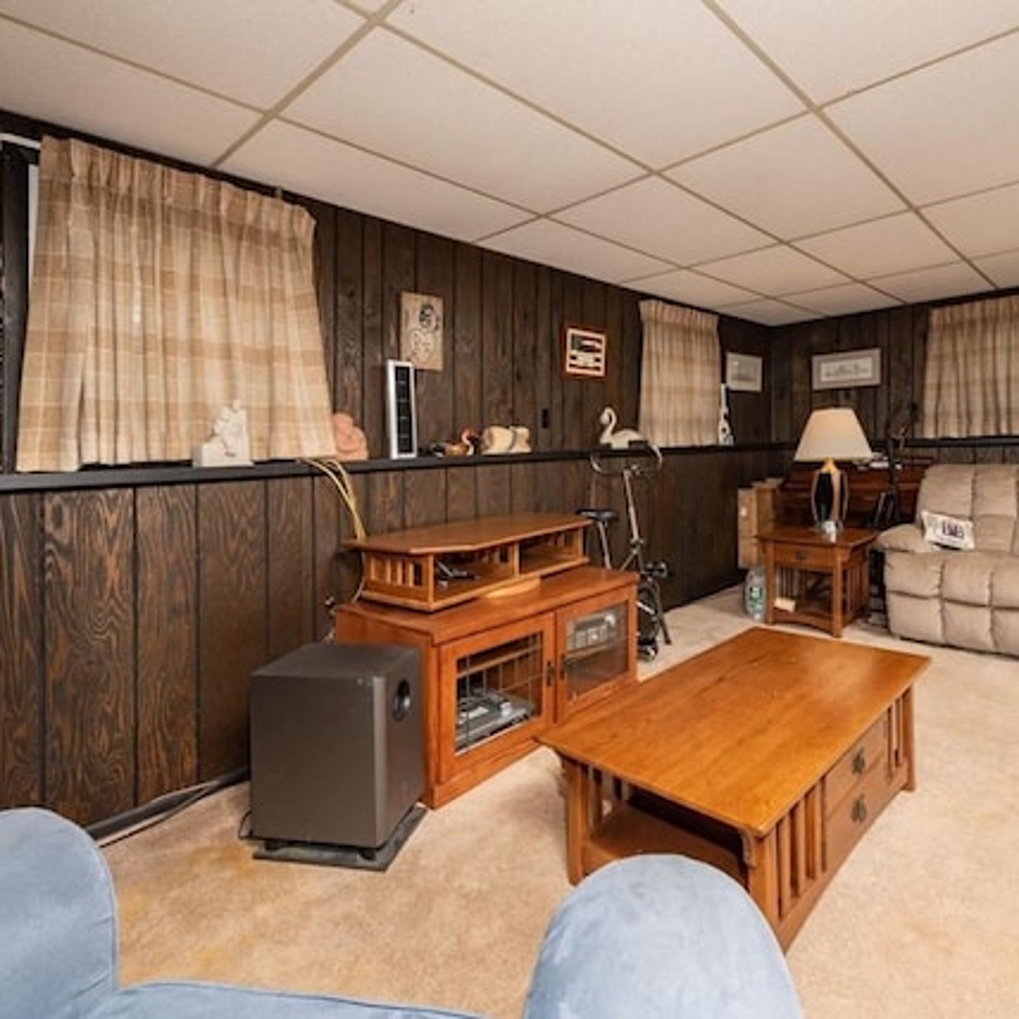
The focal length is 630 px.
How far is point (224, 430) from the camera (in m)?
2.166
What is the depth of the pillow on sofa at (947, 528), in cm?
374.8
